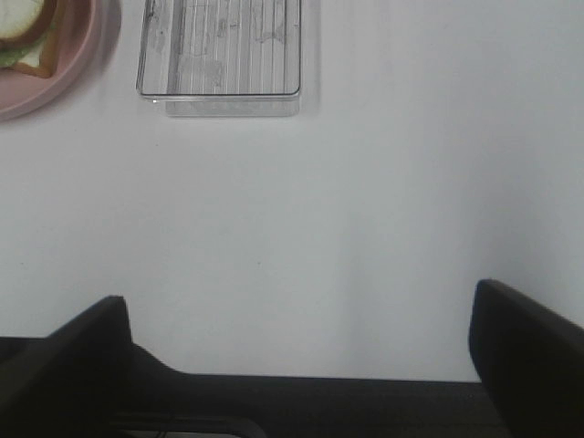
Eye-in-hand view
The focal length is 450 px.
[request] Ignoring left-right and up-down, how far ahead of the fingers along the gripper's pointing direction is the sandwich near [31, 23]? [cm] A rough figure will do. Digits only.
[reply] 33
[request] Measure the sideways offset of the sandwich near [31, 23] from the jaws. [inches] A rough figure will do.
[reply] left by 9
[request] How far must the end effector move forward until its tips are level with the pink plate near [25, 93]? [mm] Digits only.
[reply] 318
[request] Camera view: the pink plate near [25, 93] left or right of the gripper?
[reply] left
